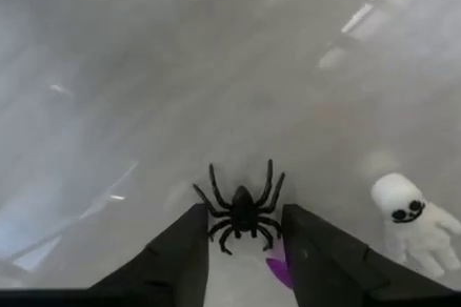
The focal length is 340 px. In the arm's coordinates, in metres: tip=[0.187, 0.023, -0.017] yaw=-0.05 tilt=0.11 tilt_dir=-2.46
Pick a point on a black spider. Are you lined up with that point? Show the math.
Black spider: pixel (243, 211)
Spot straight below the gripper: (248, 219)
Error right in the picture ≈ -0.001 m
Error up in the picture ≈ 0.006 m
Picture right, in the arm's axes = (cos(yaw), sin(yaw)) = (cos(-0.05), sin(-0.05)) = (0.999, -0.050)
Picture up, in the arm's axes = (-sin(yaw), cos(yaw)) = (0.050, 0.999)
Move = error right · picture right + error up · picture up = -0.001 · (0.999, -0.050) + 0.006 · (0.050, 0.999) = (-0.001, 0.006) m
New position = tip + move = (0.187, 0.023) + (-0.001, 0.006) = (0.186, 0.029) m
Distance to move = √((-0.001)² + 0.006²) = 0.006 m
Lined up (within 0.02 m)? 0.006 < 0.02, so yes
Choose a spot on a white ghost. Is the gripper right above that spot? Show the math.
White ghost: pixel (416, 220)
Spot straight below the gripper: (248, 219)
Error right in the picture ≈ 0.047 m
Error up in the picture ≈ 0.008 m
Picture right, in the arm's axes = (cos(yaw), sin(yaw)) = (cos(-0.05), sin(-0.05)) = (0.999, -0.050)
Picture up, in the arm's axes = (-sin(yaw), cos(yaw)) = (0.050, 0.999)
Move = error right · picture right + error up · picture up = 0.047 · (0.999, -0.050) + 0.008 · (0.050, 0.999) = (0.047, 0.006) m
New position = tip + move = (0.187, 0.023) + (0.047, 0.006) = (0.234, 0.029) m
Distance to move = √(0.047² + 0.006²) = 0.047 m
Lined up (within 0.02 m)? 0.047 ≥ 0.02, so no
